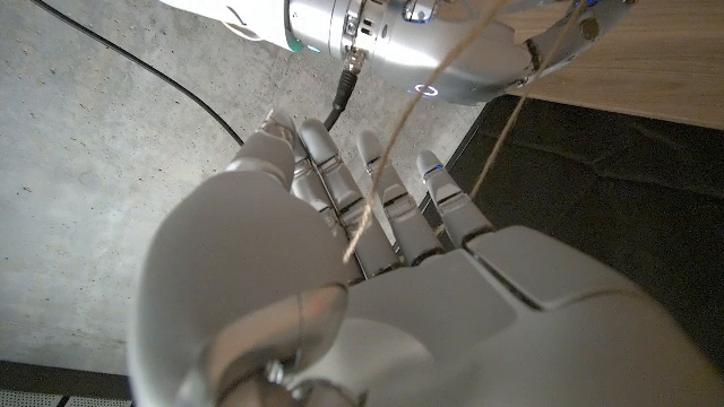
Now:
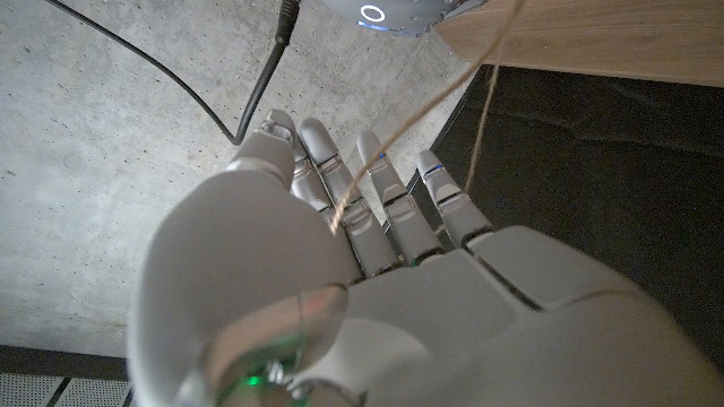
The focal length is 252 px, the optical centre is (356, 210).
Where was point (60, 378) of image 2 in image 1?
[59, 396]
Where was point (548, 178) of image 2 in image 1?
[568, 212]
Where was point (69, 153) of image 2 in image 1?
[85, 170]
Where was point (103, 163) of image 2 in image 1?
[118, 180]
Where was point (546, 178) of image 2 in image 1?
[566, 212]
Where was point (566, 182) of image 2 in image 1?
[587, 219]
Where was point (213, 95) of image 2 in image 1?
[230, 116]
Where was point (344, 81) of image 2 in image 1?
[358, 106]
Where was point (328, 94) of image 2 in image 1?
[342, 117]
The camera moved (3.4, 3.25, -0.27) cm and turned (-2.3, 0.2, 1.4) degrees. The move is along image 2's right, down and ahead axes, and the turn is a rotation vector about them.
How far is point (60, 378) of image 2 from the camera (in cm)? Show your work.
In image 1: (59, 396)
Lens distortion: small, but non-square pixels can throw off triangulation
Depth ≈ 88.5 cm
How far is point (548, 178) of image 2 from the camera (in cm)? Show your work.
In image 1: (568, 212)
Lens distortion: small
Corrected for the turn = (568, 212) rotated by (2.3, -0.2, -1.4) degrees = (567, 197)
Parallax in x = 567 - 548 = 19 px
Pixels from centre = 567 - 356 = 211 px
Depth = (focal length × move right - pixels from centre × move ahead) / parallax = (252 × 3.4 - 211 × (-0.27)) / 19 = (856.8 - (-56.97)) / 19 = 913.77 / 19 = 48.1 cm
